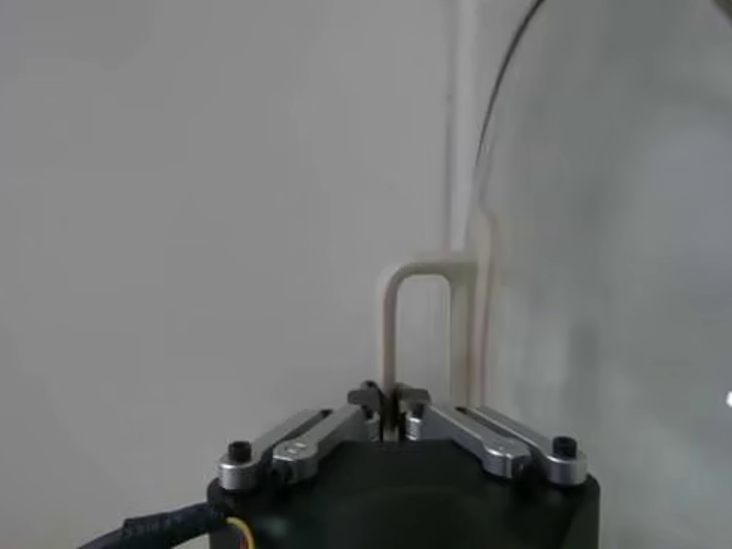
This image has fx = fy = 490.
### Estimate the distance that separates pixel (137, 504) and pixel (452, 161). Report lengths in cm.
61.6 cm

### Estimate how far from the lens pixel (152, 403) is. Report lengths in cm.
62.8 cm

### What depth does the camera see pixel (137, 504) at? Report lengths in cm.
66.4 cm

### How do pixel (32, 524) and pixel (452, 161) compare, which is closer to the camera?
pixel (452, 161)

### Tell me how far into the scene pixel (373, 266) sits, measured from the camera. Report lengths in cm.
59.1 cm

